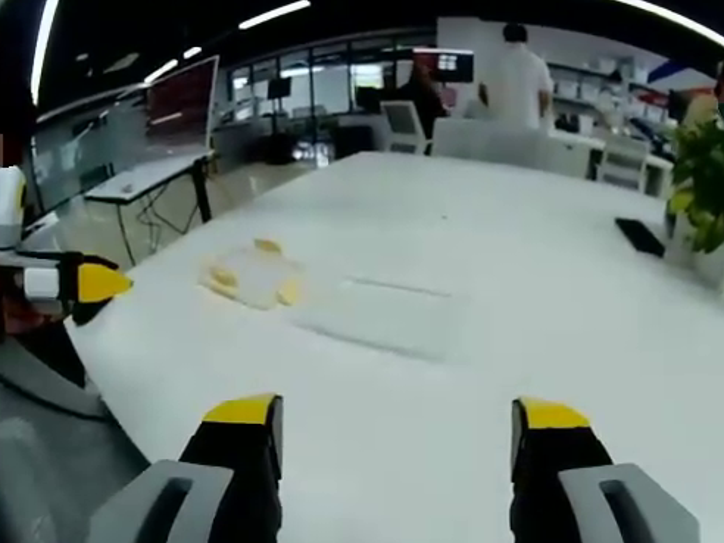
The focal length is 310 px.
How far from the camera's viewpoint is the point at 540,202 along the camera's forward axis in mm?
662

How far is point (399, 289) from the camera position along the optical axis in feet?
1.301

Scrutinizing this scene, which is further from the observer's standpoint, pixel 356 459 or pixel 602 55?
pixel 602 55

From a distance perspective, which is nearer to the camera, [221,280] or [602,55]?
[221,280]

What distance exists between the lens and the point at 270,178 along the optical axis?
12.895 feet

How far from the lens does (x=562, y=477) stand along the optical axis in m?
0.051

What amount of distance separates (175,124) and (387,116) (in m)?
2.175

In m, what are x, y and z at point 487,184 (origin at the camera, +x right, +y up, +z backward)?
(0.344, 0.240, -0.788)

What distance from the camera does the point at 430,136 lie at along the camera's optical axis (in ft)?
7.962

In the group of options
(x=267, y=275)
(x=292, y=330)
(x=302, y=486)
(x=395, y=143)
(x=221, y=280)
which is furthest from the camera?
(x=395, y=143)

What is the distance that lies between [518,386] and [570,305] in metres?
0.161

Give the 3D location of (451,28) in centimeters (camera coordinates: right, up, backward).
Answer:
(142.9, 421.9, -403.8)

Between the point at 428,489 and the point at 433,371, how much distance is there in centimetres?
11.8

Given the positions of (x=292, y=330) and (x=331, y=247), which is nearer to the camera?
(x=292, y=330)

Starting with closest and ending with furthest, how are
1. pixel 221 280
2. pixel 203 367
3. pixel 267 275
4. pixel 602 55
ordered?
pixel 203 367 → pixel 221 280 → pixel 267 275 → pixel 602 55

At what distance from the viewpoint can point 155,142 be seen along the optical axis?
0.724 metres

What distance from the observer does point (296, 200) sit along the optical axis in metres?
0.741

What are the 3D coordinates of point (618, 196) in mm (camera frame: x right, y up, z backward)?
(814, 239, -727)

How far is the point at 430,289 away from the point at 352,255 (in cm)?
14.3

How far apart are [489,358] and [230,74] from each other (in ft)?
21.466

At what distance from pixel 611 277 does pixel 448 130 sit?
0.935 meters

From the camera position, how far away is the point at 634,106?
10.058ft

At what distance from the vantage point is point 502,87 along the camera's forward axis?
1.984m
